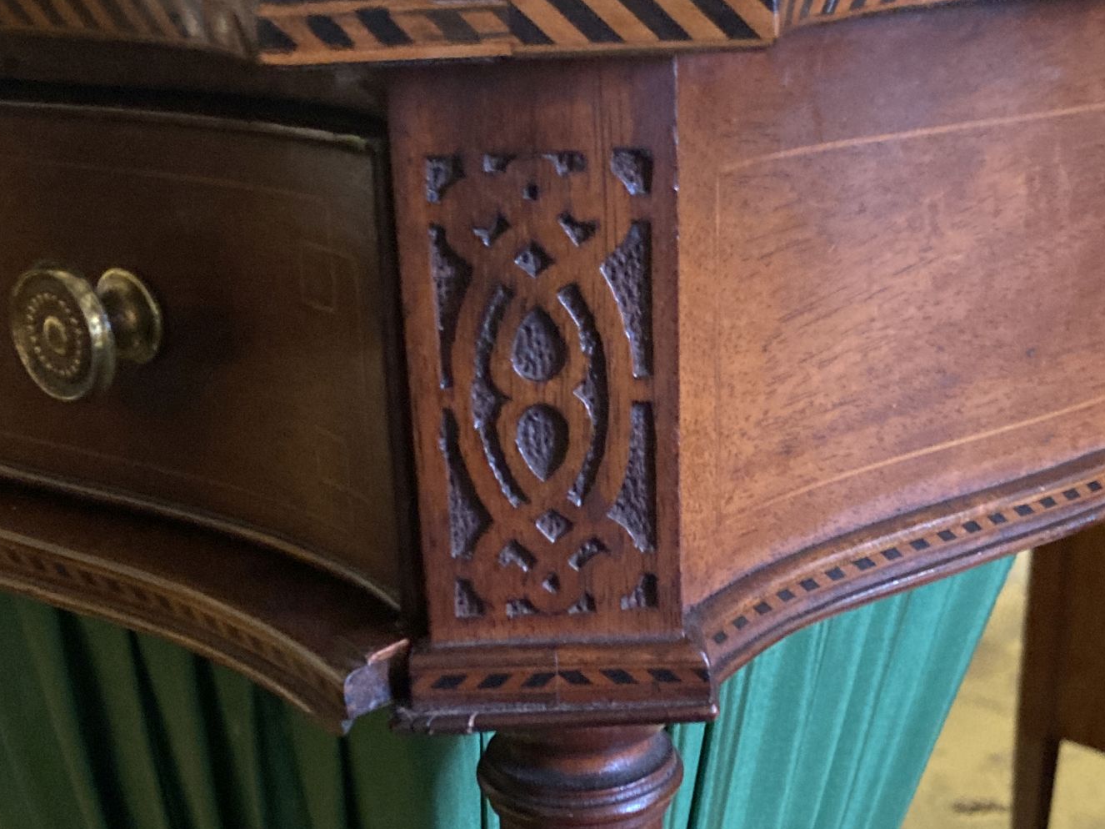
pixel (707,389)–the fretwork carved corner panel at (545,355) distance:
43 mm.
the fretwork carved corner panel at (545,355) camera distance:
610 mm.
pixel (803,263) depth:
634 mm.
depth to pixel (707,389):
626 mm.
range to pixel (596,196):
601 mm.
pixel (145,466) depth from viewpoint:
672 mm.
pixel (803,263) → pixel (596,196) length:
62 mm.
